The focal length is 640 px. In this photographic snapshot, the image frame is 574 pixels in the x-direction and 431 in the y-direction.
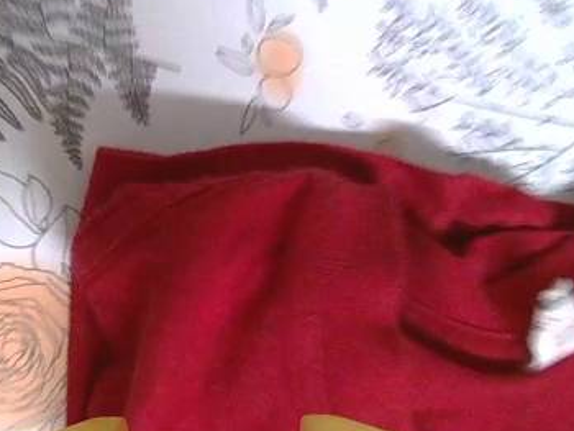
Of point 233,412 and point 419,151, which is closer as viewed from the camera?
point 233,412

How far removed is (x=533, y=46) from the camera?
0.701 ft

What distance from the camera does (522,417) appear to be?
0.603 ft

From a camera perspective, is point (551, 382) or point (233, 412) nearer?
point (233, 412)

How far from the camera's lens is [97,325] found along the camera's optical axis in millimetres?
140

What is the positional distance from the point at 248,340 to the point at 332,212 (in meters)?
0.034

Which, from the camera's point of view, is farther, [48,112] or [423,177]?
[423,177]

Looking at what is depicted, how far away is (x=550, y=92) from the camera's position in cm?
21.8

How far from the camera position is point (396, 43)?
188 mm

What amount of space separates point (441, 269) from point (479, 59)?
7.3 centimetres

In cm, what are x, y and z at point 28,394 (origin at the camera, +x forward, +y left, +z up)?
(14.3, 6.0, -4.2)

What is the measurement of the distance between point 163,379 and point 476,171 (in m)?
0.122

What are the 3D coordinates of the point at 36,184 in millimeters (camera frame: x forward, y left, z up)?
(141, 58, 7)

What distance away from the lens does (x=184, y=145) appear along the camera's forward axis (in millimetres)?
158

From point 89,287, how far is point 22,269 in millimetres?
19

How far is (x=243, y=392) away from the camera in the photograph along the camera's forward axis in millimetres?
138

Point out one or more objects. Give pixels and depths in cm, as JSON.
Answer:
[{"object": "red cloth", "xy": [363, 308], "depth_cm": 14.5}]

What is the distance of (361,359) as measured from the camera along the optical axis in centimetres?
14.5
